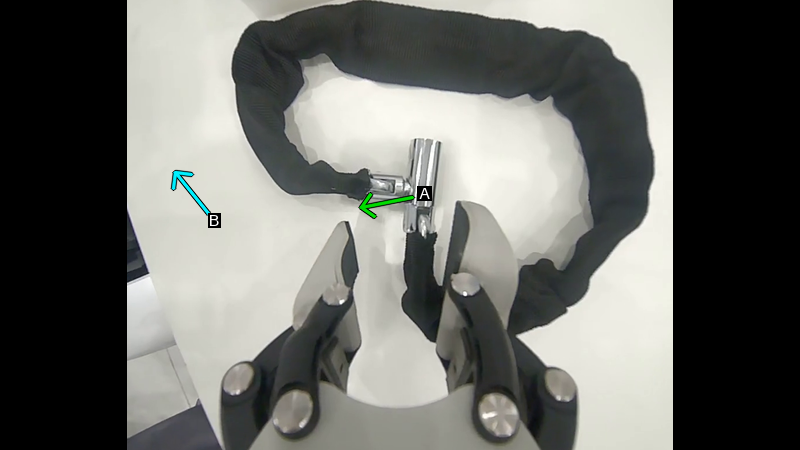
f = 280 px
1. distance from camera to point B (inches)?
6
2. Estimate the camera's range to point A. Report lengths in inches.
6
